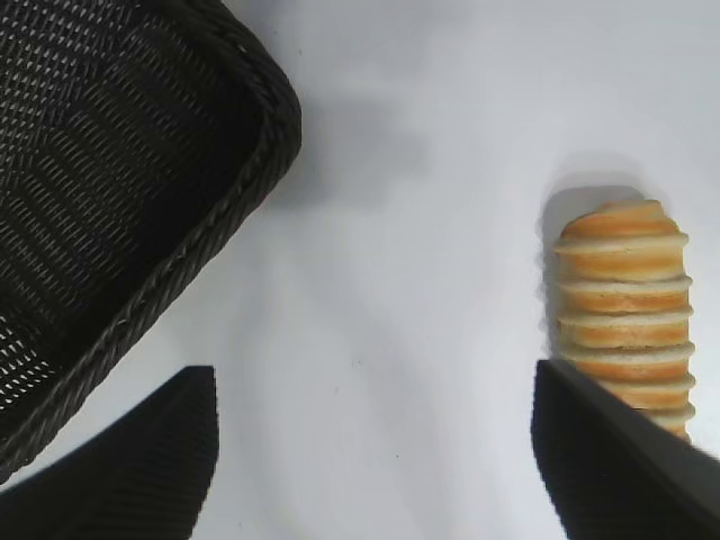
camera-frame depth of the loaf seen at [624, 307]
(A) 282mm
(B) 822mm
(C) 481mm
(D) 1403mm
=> A
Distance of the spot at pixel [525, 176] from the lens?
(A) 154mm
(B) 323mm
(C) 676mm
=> B
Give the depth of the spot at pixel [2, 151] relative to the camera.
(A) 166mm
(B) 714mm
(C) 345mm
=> C
